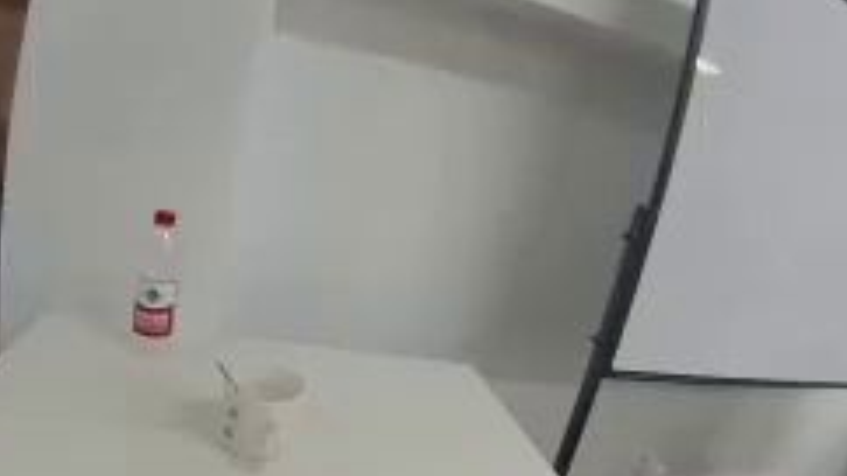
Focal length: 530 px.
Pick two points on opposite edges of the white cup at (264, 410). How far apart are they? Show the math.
Actual span ≈ 11.3 cm
Edges: (264, 372), (264, 463)
Apparent span = 463 − 372 = 91 px
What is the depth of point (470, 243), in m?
1.155
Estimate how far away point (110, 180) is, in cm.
85.8
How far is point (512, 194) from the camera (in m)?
1.147
